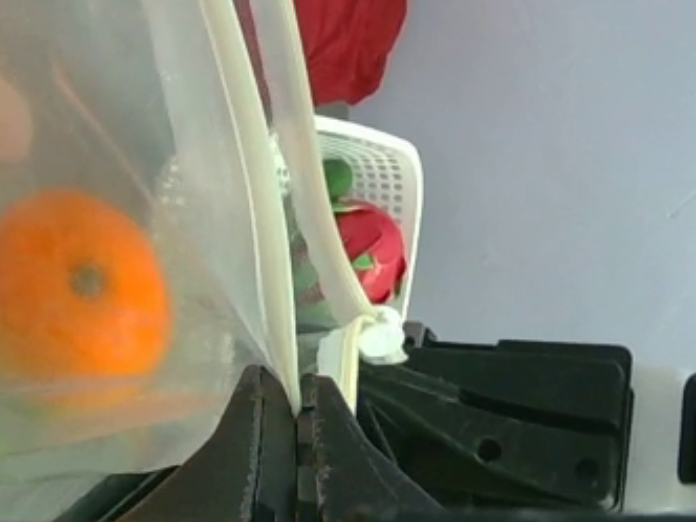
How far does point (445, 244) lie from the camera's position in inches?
33.68

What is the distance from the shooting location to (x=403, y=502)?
3.27 inches

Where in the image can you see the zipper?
[240,63]

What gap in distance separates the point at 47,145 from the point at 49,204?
0.043 feet

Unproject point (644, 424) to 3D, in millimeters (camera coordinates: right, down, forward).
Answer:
(105, 58, 296)

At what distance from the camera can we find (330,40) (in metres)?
0.69

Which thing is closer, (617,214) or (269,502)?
(269,502)

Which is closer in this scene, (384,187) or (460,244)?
(384,187)

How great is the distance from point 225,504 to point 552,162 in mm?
746

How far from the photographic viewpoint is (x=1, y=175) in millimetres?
181

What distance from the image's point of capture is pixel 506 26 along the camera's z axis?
2.517 ft

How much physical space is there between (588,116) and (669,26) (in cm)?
10.0

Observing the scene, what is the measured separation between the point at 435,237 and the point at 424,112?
12.9cm

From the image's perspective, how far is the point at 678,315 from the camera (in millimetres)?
790

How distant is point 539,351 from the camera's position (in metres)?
0.30

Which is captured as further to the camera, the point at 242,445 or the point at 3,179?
the point at 3,179

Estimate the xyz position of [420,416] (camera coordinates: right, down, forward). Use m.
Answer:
(0.024, 0.053, 0.279)

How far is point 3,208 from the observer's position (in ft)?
0.60
